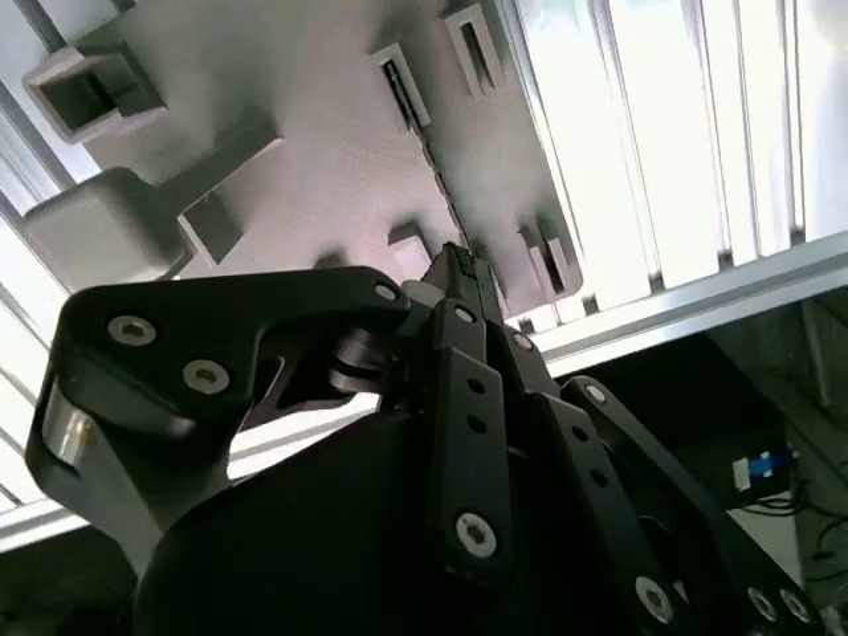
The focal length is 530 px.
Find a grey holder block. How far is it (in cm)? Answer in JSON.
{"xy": [93, 92], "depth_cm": 23.4}
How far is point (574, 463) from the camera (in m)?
0.086
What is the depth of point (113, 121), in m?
0.217
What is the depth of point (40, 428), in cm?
8.1
